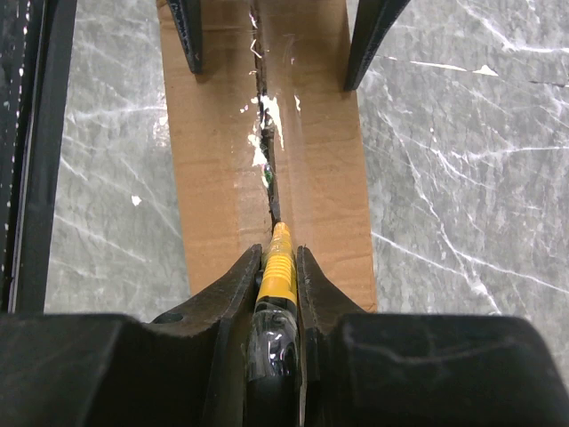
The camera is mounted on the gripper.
(1) Work out how far the spot at pixel (258, 401) is from the spot at pixel (404, 31). (in centimeters)
Solution: 38.8cm.
(2) Which would the camera see as farther away: the spot at pixel (316, 123) or the spot at pixel (404, 31)?
Solution: The spot at pixel (404, 31).
(3) How far from the camera would you say the spot at pixel (23, 333) is (centimeters)?
Solution: 3.3cm.
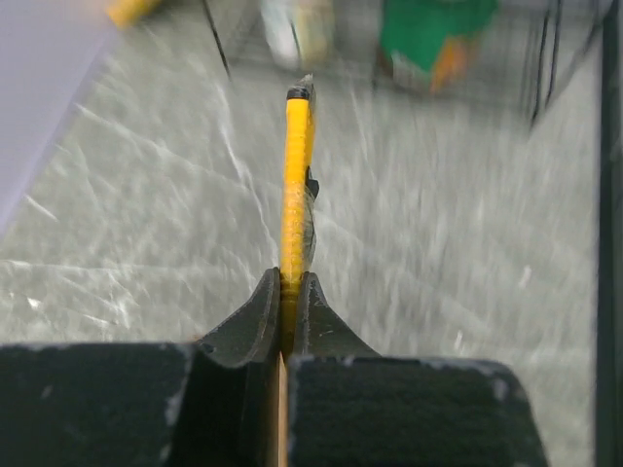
(4) Work out how far the spot at pixel (178, 40) is from the spot at pixel (267, 216). (in centimeters)
Solution: 34.1cm.
(5) Which would the camera see as farther away: the spot at pixel (252, 225) or the spot at pixel (553, 39)?
Solution: The spot at pixel (553, 39).
(6) How far from the camera would you say the spot at pixel (605, 397) is (centimeters)?
Solution: 37.6cm.
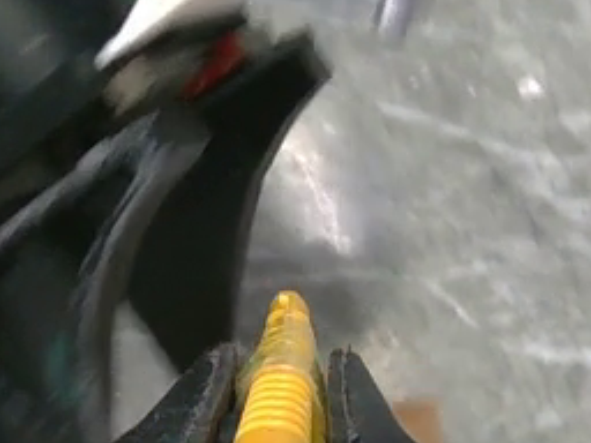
(7) Work out how far the spot at pixel (3, 328) is from the spot at pixel (116, 12). (in centimeters)
Solution: 8.3cm.
(8) Which would the camera see as farther away: the spot at pixel (3, 328) or the spot at pixel (455, 298)?
Solution: The spot at pixel (455, 298).
(9) How far from the camera would you say the spot at pixel (116, 12) is (centimeters)?
Solution: 23.0cm.
